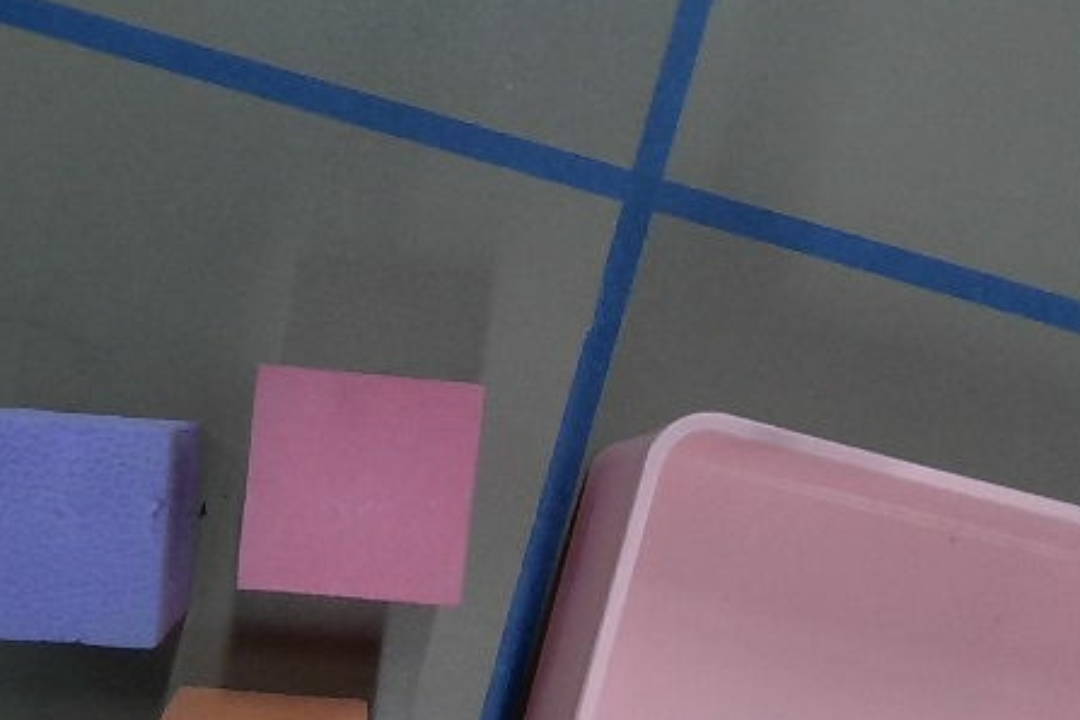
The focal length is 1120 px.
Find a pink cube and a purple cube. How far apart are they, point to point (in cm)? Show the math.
Pink cube: at (361, 477), depth ~ 29.4 cm
Purple cube: at (66, 513), depth ~ 28.9 cm
Gap across the image ~ 7.6 cm
Depth gap = 29.4 - 28.9 = 0.5 cm
Total distance = sqrt(gap across the image**2 + depth gap**2) = sqrt(7.6**2 + 0.5**2) = 7.6 cm
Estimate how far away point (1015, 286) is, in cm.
36.4
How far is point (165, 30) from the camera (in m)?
0.337
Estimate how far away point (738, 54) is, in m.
0.351
